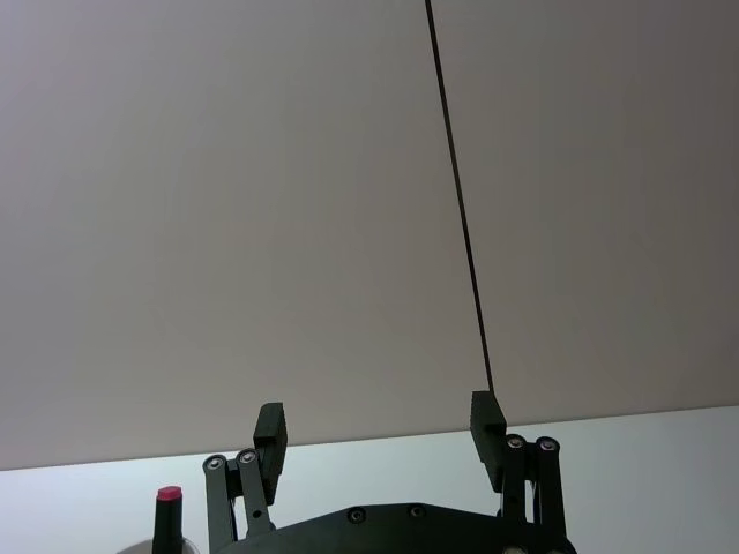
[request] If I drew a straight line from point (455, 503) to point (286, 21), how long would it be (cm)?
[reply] 43.7
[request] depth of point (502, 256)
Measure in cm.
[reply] 41.0
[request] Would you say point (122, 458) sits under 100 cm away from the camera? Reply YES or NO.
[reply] YES
